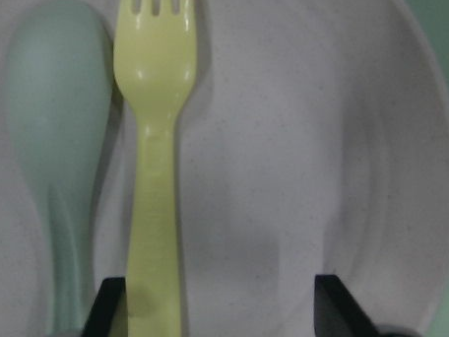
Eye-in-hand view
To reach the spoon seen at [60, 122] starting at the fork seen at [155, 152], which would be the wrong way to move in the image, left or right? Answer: Right.
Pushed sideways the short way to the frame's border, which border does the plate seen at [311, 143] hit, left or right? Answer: Right.
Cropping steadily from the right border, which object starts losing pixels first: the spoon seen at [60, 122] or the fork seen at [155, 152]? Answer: The fork.
